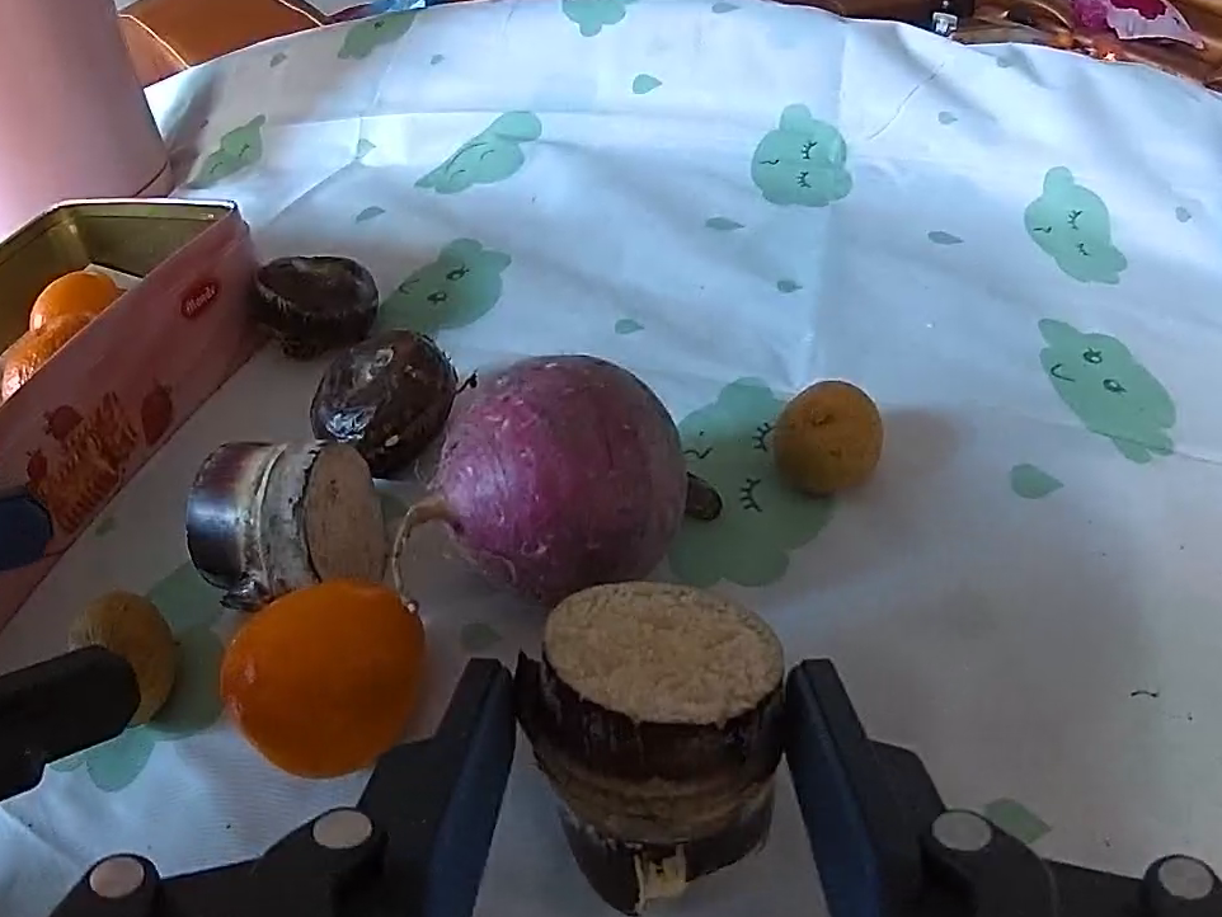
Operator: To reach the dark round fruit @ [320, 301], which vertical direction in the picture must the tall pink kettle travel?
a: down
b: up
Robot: a
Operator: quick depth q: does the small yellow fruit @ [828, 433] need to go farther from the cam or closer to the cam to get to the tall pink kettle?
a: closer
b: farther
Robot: b
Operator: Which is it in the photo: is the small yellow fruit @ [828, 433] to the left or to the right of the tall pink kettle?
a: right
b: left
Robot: a
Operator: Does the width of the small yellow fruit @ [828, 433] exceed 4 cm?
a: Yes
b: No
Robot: b
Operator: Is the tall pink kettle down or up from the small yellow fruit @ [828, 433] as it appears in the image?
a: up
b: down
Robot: a
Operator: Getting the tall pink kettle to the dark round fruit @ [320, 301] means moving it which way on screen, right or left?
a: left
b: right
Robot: b
